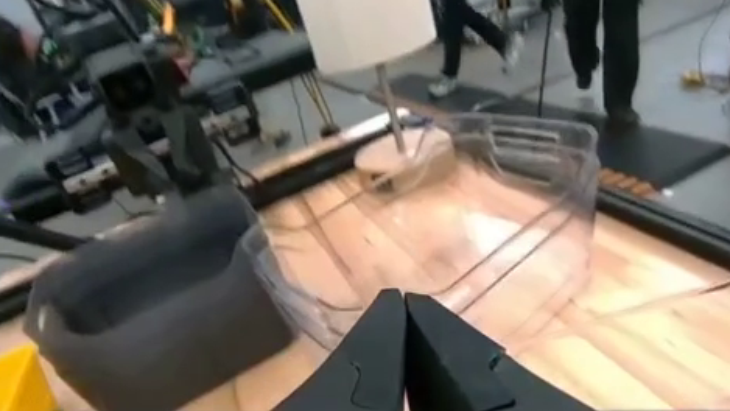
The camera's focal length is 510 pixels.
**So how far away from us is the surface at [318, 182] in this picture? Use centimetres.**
77.0 centimetres

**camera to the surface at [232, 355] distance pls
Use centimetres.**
43.9 centimetres

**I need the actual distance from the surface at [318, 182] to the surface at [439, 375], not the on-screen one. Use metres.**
0.702 metres

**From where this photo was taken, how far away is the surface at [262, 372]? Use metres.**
0.443 metres

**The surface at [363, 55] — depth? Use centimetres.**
60.7 centimetres

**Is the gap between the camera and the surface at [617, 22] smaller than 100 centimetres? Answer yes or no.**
no

